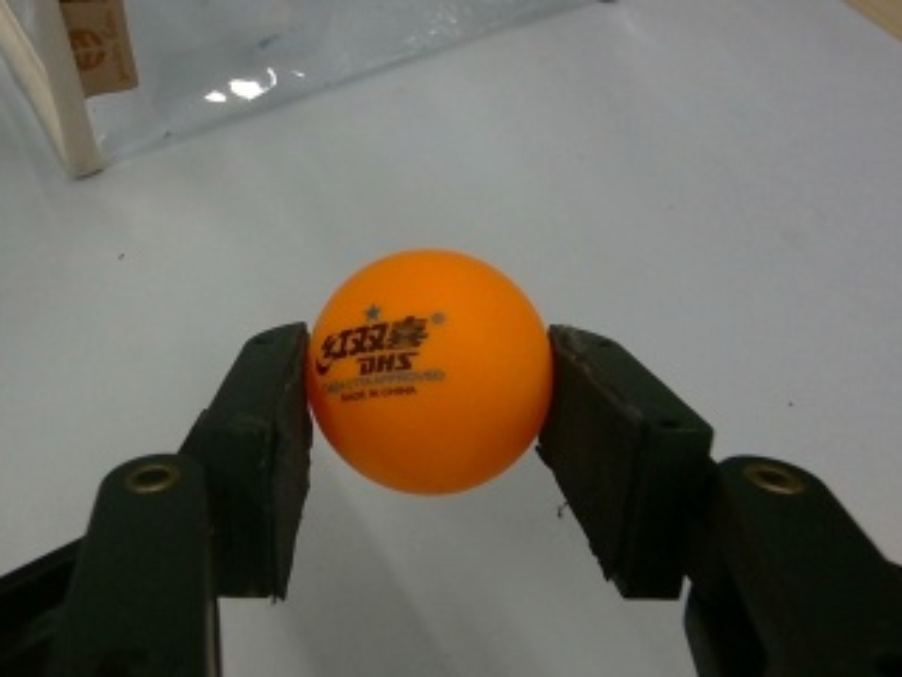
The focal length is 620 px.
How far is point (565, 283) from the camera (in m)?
0.20
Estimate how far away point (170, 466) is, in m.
0.07
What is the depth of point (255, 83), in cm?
23.6
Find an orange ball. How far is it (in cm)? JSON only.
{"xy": [429, 359], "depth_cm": 6.9}
